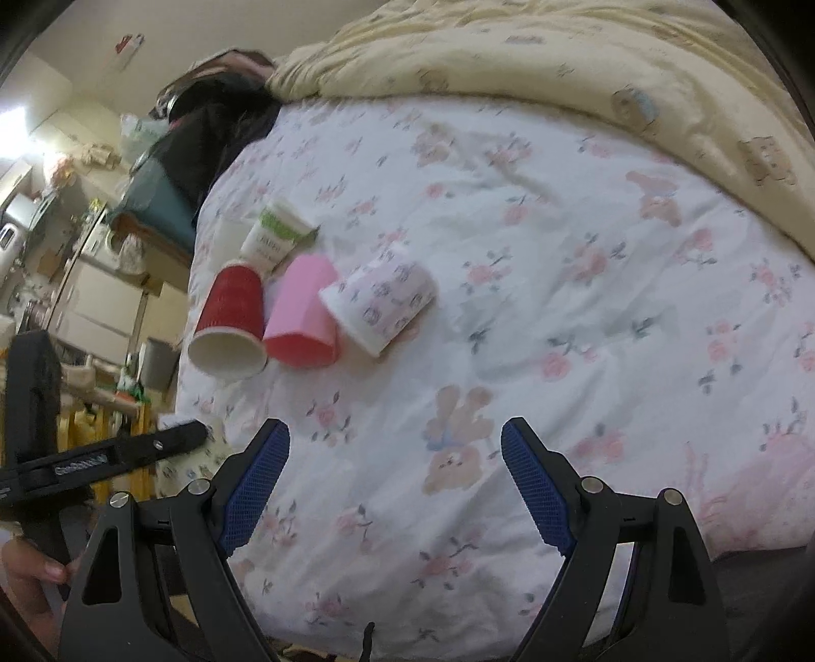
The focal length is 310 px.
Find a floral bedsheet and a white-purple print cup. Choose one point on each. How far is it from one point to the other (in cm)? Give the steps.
Floral bedsheet: pixel (615, 304), depth: about 18.7 cm
White-purple print cup: pixel (386, 293), depth: about 21.8 cm
Offset in the image plane: about 16.7 cm
Depth offset = 21.8 - 18.7 = 3.1 cm
Total distance = sqrt(offset in the image plane^2 + depth offset^2) = sqrt(16.7^2 + 3.1^2) = 17.0 cm
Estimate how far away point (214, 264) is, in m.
0.384
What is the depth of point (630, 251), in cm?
18.7
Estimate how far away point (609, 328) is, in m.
0.186
